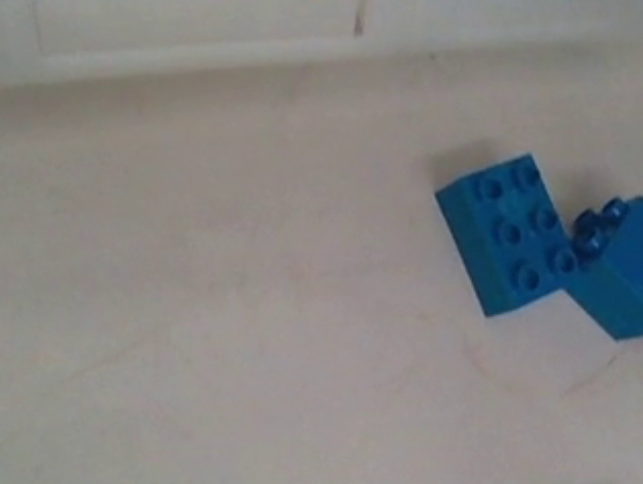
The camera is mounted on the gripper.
Does pixel (562,429) appear closer to the camera than the white tray at (178,7) in this picture?
no
Does pixel (486,333) appear closer to the camera than pixel (101,352) in this picture?
no
What's the camera's distance to pixel (305,307) in centimeters?
25.6 cm
Distance, pixel (486,333) to the white tray at (178,7) in centimeters?
14.4 cm
